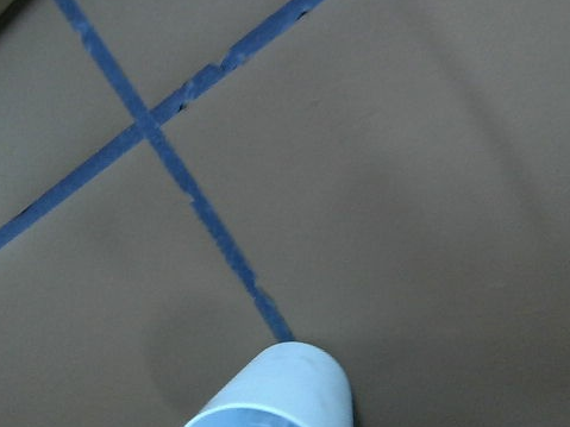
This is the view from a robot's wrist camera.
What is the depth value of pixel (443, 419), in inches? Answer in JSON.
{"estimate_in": 11.1}
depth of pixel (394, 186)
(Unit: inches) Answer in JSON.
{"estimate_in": 10.5}
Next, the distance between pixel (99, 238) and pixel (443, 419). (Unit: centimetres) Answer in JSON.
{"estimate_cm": 20.6}
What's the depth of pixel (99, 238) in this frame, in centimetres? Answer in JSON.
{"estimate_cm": 30.7}
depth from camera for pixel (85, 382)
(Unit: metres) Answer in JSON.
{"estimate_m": 0.327}
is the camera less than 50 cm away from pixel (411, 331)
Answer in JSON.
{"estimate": true}
